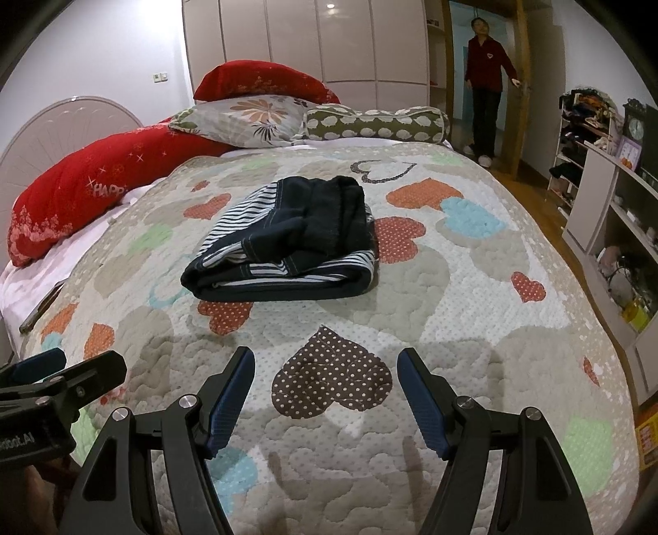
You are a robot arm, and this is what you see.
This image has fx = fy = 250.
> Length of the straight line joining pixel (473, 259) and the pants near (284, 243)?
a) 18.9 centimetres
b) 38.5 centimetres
a) 18.9 centimetres
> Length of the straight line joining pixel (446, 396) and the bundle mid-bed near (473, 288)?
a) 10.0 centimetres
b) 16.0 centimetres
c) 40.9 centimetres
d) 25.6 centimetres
b) 16.0 centimetres
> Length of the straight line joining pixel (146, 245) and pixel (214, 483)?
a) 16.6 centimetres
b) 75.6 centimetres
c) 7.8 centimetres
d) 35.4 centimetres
d) 35.4 centimetres
